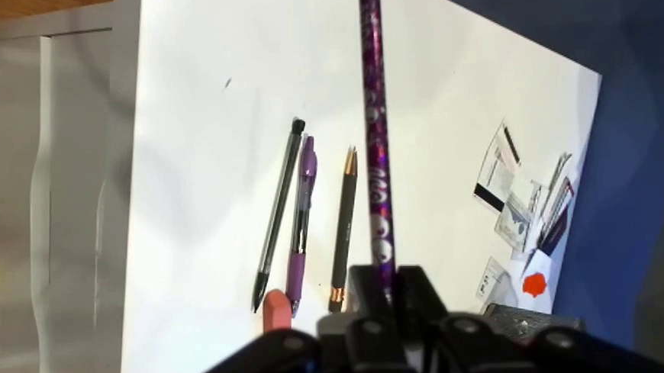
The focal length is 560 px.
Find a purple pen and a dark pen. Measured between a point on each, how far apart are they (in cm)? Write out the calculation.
Purple pen: pixel (309, 162), depth: about 42.1 cm
Dark pen: pixel (299, 123), depth: about 40.6 cm
Difference across the image: about 2.8 cm
Depth difference = 42.1 - 40.6 = 1.5 cm
Straight-line distance = sqrt(difference across the image^2 + depth difference^2) = sqrt(2.8^2 + 1.5^2) = 3.2 cm
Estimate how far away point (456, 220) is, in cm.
61.7
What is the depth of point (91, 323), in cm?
41.3
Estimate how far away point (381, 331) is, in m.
0.126
